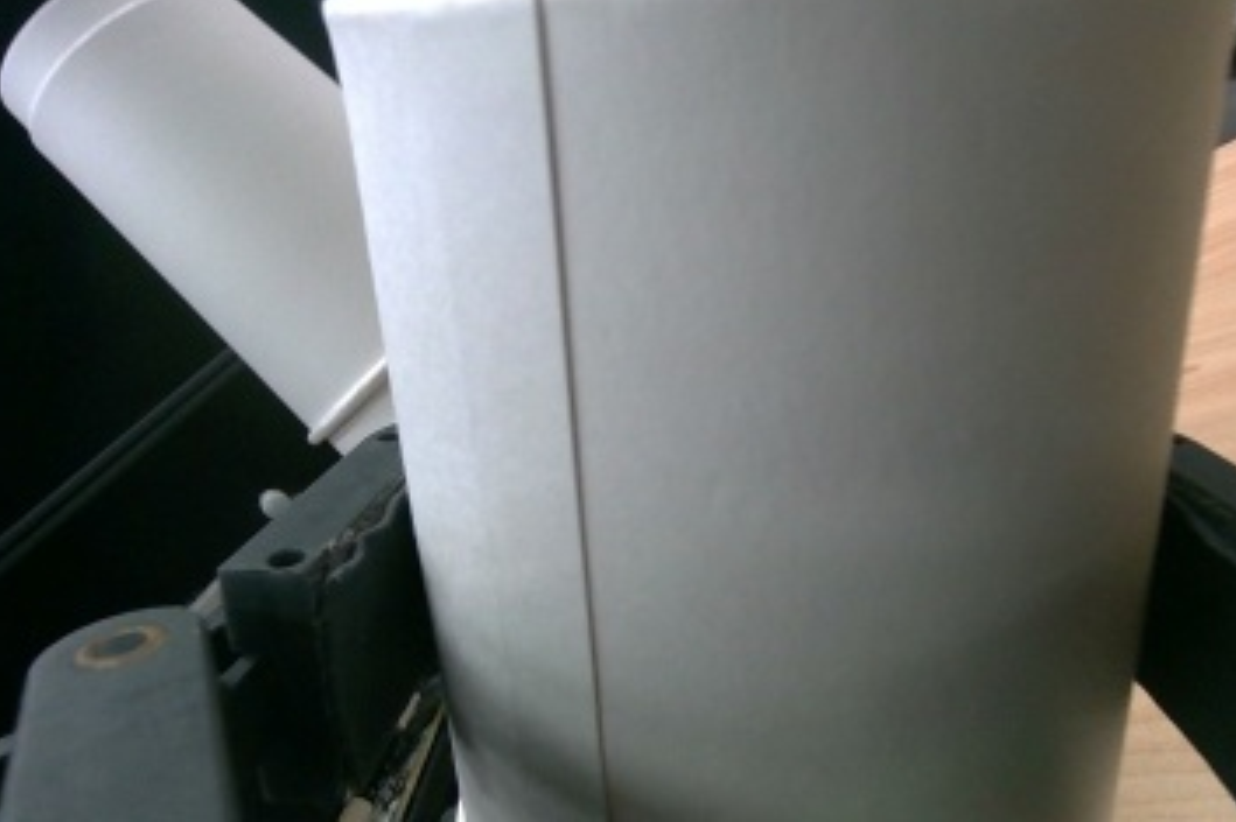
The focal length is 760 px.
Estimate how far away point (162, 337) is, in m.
1.16
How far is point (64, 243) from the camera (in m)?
1.10
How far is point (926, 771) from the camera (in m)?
0.06
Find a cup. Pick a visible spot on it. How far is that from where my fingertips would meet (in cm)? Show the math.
Where the fingertips would meet: at (762, 446), depth ≈ 11.2 cm
Cup: at (803, 404), depth ≈ 5.3 cm
Ahead = object depth − fingertip depth = 5.3 − 11.2 = -5.9 cm
Right of the fingertips ≈ -0.2 cm
Down from the fingertips ≈ -0.6 cm
Distance = √(ahead² + right² + down²) = √((-5.9)² + (-0.2)² + (-0.6)²) = 5.9 cm
